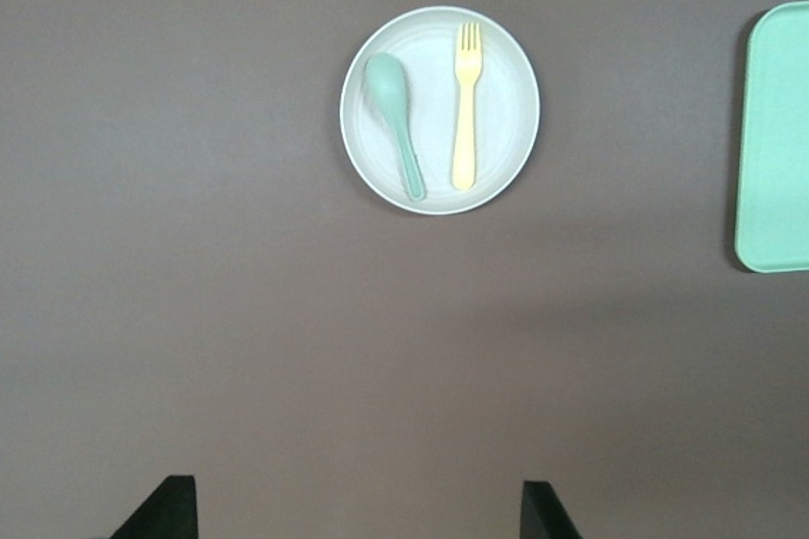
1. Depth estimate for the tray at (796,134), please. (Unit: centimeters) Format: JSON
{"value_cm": 56.2}
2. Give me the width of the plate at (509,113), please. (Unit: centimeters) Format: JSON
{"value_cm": 20.2}
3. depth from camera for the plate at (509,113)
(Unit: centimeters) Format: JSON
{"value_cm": 56.7}
